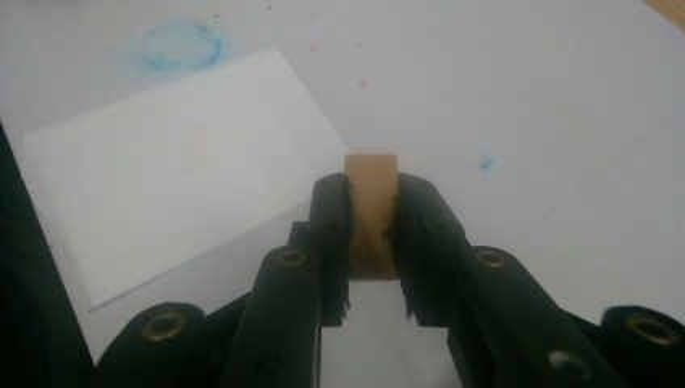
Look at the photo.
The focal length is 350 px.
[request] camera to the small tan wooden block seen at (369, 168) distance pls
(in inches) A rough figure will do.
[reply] 4 in
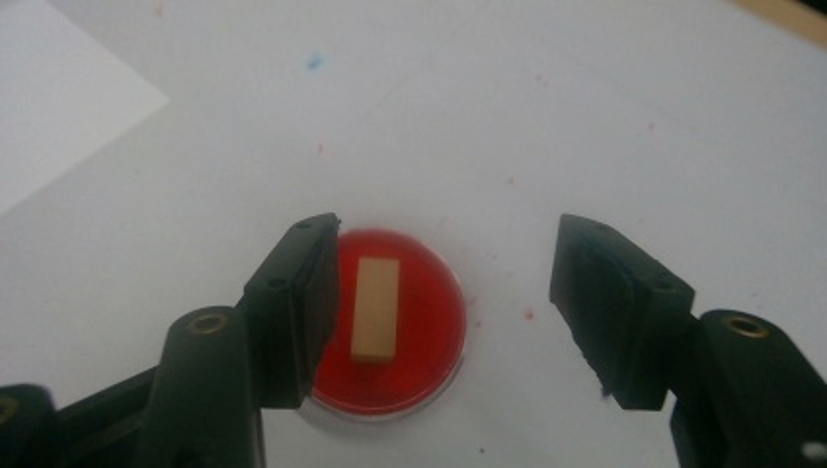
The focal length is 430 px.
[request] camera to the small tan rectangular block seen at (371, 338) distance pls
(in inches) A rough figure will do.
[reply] 6 in
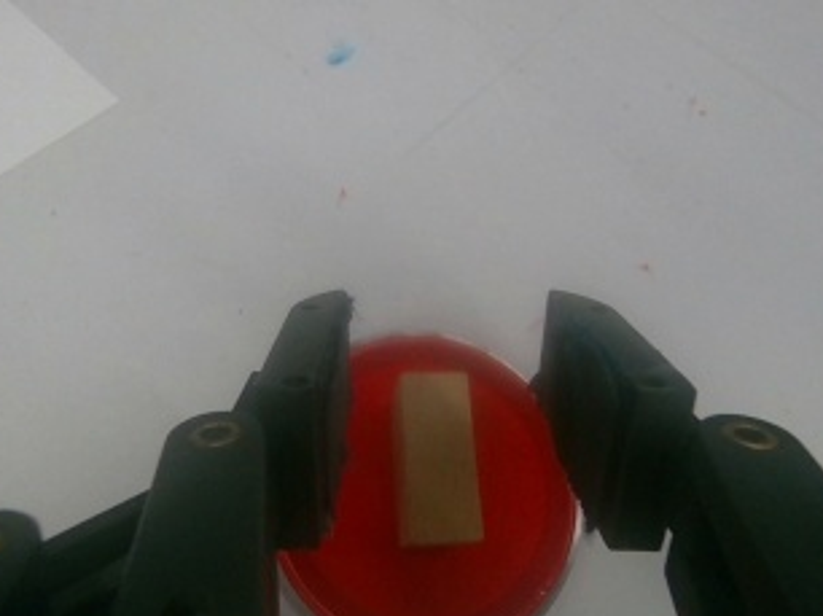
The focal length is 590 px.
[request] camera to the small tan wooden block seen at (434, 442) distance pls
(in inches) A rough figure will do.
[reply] 5 in
